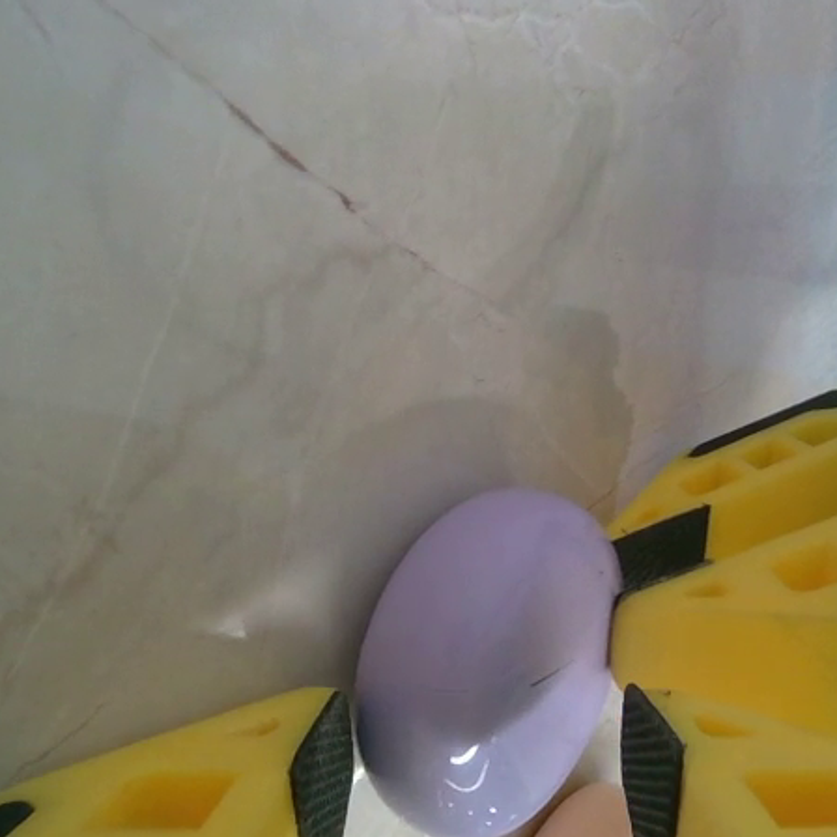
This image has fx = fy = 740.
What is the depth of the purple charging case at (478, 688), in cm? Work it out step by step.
Actual size ≈ 4.8 cm
Opposite edges: (430, 834), (544, 494)
Size in pixels = sqrt((544 - 430)^2 + (834 - 494)^2) = 359 px
Distance = focal length * actual size / size in pixels = 740 * 4.8 / 359 = 9.9 cm
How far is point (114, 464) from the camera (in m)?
0.068
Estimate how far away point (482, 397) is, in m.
0.107
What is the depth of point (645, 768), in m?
0.081
